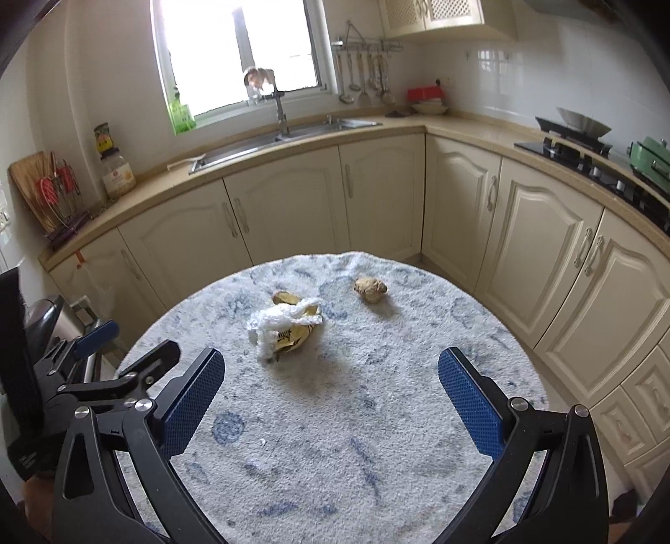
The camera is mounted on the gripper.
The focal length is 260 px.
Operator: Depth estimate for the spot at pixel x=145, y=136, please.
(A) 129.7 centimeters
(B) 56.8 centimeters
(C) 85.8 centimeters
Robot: C
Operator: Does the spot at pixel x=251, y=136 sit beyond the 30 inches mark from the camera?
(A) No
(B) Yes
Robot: B
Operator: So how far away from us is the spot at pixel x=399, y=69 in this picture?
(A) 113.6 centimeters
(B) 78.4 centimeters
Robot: A
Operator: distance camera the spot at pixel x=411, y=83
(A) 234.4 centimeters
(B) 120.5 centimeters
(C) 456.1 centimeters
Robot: B
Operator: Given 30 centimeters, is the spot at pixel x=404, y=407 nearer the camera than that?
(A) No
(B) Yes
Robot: B
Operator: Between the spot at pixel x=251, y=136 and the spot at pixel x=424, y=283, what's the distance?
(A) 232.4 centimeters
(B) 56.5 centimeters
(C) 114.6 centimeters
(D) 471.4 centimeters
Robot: C
